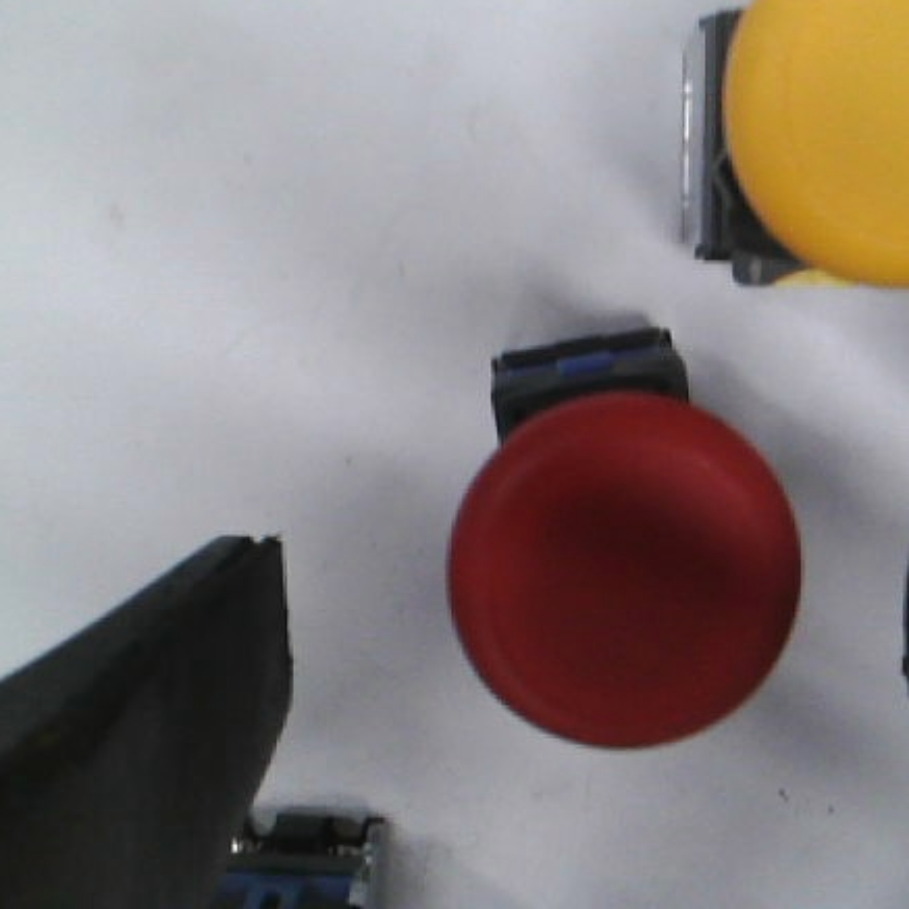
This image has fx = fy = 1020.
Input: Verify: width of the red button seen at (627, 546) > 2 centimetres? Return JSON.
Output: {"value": true}
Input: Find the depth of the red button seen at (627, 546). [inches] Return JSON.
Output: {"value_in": 4.3}
